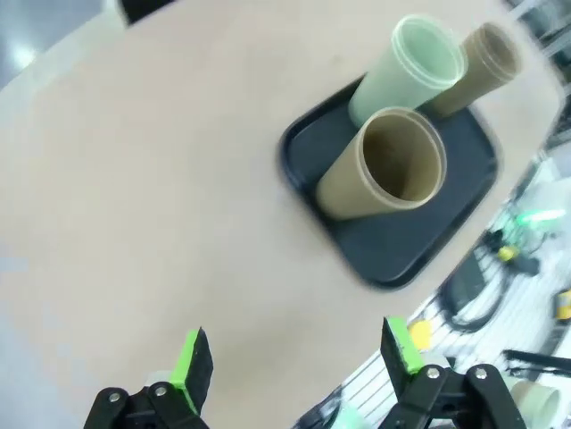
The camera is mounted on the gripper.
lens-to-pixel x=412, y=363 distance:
103 mm
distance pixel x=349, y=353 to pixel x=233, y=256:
198 mm
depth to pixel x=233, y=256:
386 mm
